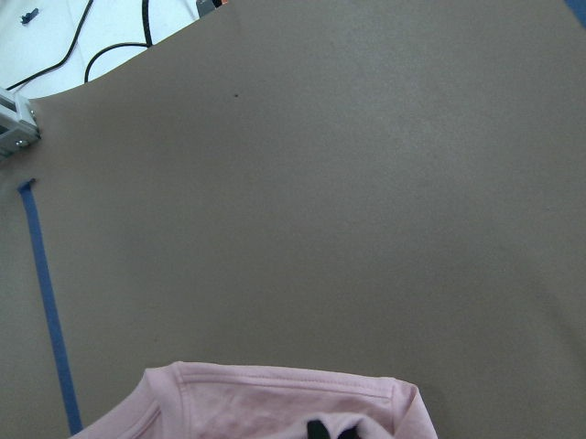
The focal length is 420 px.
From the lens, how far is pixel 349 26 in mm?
293

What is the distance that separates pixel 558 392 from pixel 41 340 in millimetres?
328

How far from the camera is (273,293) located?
26.4 centimetres

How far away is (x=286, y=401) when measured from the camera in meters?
0.246

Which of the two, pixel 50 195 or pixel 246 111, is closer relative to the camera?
pixel 246 111

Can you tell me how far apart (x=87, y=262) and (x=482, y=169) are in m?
0.274

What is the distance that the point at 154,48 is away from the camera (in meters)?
0.335

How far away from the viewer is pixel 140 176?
311 mm

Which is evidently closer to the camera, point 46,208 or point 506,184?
point 506,184

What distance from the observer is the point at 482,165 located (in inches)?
9.82

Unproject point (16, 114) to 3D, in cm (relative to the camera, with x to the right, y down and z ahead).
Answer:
(-21.2, -7.9, 32.3)

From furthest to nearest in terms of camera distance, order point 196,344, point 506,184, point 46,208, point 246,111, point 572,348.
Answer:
point 46,208 → point 246,111 → point 196,344 → point 506,184 → point 572,348

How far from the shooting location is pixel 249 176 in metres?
0.287

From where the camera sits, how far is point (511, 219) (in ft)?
0.784

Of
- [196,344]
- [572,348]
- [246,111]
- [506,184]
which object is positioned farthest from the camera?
[246,111]

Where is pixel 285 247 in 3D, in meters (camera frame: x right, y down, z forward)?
(-0.006, 0.019, 0.269)

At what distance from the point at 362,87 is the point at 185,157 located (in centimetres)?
13.3

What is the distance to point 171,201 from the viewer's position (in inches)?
11.76

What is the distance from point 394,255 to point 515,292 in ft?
0.219

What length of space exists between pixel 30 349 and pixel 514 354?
0.317m

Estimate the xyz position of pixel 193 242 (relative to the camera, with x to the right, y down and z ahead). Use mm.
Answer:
(-68, 17, 287)

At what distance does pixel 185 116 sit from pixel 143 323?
0.150 metres

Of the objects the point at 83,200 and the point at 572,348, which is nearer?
the point at 572,348
